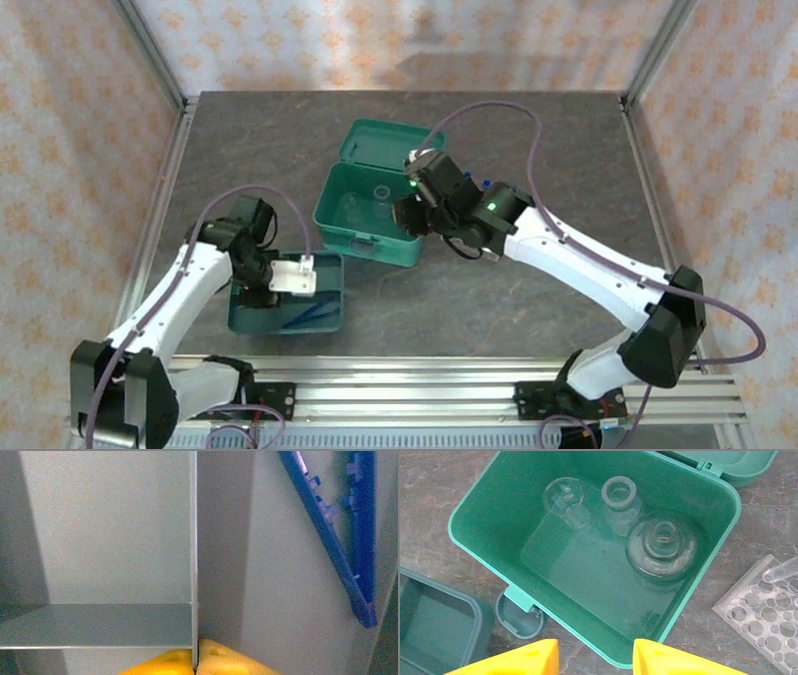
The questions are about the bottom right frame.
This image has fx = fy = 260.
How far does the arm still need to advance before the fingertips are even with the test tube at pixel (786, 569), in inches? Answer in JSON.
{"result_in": 5.3}
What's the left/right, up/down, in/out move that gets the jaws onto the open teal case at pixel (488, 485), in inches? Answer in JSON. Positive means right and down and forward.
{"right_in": -4.2, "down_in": -1.0, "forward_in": 7.3}
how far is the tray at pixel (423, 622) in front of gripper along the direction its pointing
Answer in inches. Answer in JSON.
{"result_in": 7.8}
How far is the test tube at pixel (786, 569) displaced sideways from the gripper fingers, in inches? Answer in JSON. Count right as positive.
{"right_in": 6.8}
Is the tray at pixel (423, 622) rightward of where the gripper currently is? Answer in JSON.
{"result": false}
